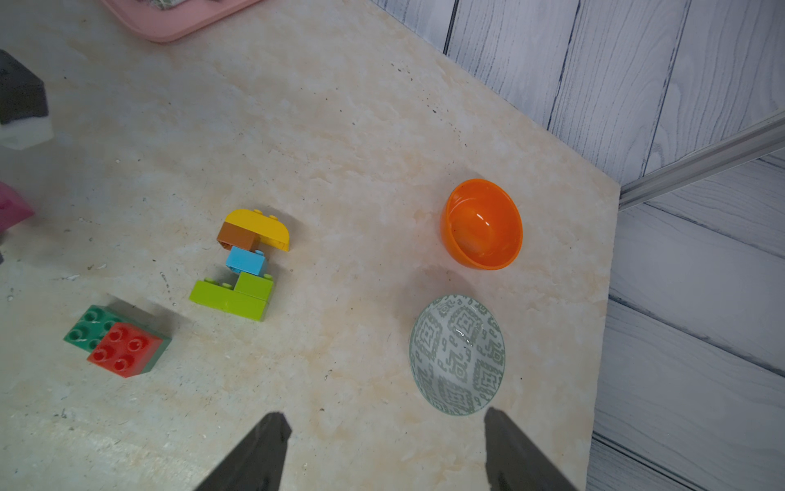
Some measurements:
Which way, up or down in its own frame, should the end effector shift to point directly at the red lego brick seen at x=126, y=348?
down
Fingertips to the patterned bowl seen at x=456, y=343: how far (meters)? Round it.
0.26 m
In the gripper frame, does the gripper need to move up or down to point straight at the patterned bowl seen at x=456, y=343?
down
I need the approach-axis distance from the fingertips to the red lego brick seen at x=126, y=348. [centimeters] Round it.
11 cm
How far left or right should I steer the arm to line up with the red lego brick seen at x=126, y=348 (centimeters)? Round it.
left 22 cm
